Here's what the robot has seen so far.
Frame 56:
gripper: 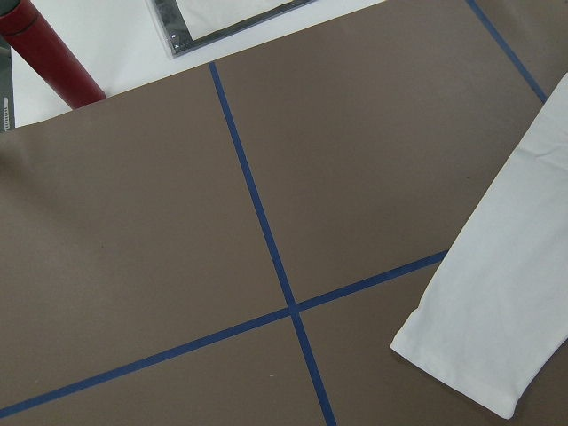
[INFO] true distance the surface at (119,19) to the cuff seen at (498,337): 0.881 m
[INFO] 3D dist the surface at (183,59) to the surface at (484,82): 0.528 m
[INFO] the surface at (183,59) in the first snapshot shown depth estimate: 0.785 m
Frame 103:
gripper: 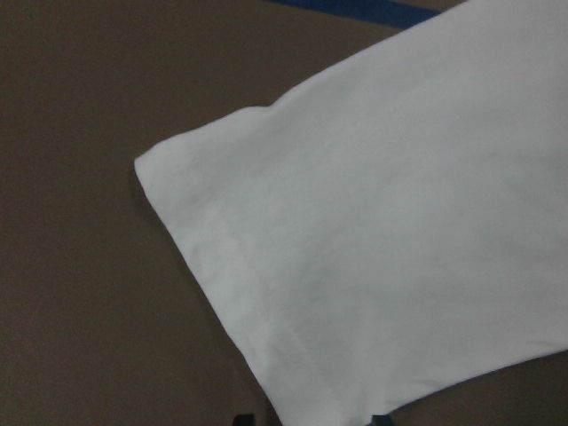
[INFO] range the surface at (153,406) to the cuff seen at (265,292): 0.061 m
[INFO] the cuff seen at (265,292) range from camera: 0.159 m
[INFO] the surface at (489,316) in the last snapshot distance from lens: 0.169 m
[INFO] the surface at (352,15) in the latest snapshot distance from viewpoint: 0.161 m
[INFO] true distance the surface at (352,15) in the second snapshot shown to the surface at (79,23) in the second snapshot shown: 0.102 m
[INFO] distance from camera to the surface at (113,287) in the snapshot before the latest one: 0.515 m
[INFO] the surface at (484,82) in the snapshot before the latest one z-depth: 0.563 m
